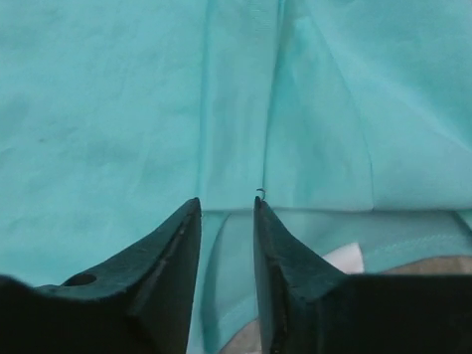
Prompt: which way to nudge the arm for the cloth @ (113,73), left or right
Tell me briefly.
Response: Measured against the claw, the cloth @ (113,73) lies left.

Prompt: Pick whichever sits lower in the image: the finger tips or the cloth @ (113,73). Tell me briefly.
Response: The finger tips are lower in the image.

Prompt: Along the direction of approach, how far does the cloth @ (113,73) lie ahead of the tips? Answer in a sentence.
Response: The fingertips would draw even with the cloth @ (113,73) after a forward move of 96 millimeters.

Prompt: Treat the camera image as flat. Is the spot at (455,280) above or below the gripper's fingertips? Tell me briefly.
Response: The spot at (455,280) appears below the gripper's fingertips in the camera image.

